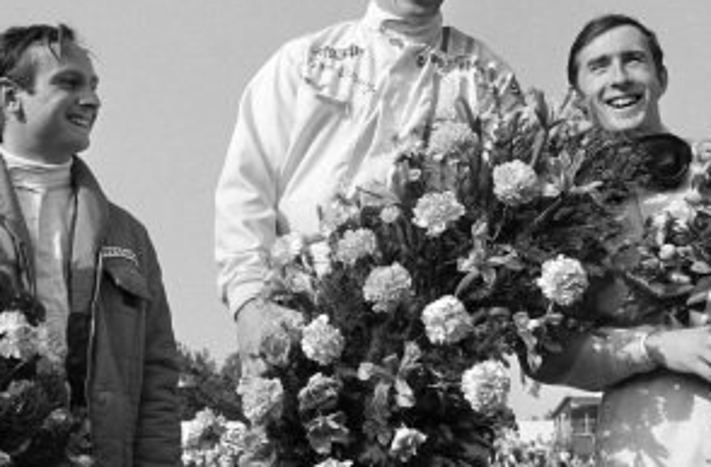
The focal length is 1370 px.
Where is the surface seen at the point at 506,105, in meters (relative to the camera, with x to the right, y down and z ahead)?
(0.47, -0.40, 4.31)

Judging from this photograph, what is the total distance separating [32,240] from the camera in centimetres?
439

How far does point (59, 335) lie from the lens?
422cm

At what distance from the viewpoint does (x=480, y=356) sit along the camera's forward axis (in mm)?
3860

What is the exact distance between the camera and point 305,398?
3.78 m

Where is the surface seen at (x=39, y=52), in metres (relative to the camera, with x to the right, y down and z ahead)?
(-1.06, -0.61, 4.59)

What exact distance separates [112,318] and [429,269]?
1.07 metres

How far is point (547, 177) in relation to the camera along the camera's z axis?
4.01 m

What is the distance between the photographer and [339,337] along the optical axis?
377 centimetres

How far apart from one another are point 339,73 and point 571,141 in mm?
842

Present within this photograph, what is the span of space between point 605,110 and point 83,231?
1.81m

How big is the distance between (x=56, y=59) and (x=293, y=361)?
142 cm

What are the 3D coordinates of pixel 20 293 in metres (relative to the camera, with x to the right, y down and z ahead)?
(-0.98, 0.18, 3.99)

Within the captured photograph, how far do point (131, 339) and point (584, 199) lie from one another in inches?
59.0

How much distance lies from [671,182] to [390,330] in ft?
4.29

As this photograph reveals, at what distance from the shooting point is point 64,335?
4.27 metres

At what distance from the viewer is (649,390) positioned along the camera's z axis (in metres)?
4.23

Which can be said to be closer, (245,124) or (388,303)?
(388,303)

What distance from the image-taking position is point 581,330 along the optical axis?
13.8 feet

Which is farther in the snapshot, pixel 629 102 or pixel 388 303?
pixel 629 102
